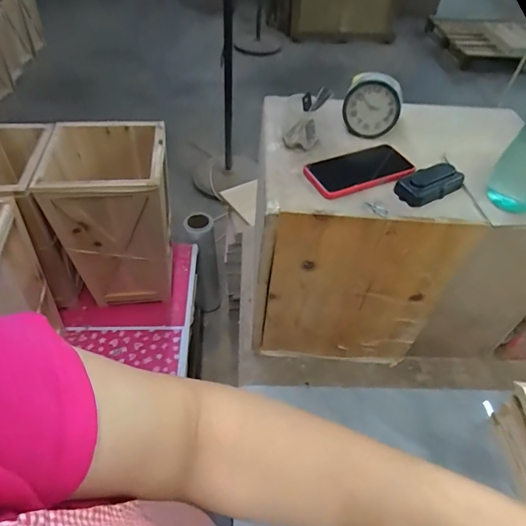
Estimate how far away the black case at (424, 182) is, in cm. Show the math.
Edges: (398, 197), (462, 173)
Actual size ~ 10.1 cm
Apparent size = sqrt((462 - 398)**2 + (197 - 173)**2) = 68 px
Focal length ~ 400 px
Depth = focal length * actual size / apparent size = 400 * 10.1 / 68 = 59.4 cm
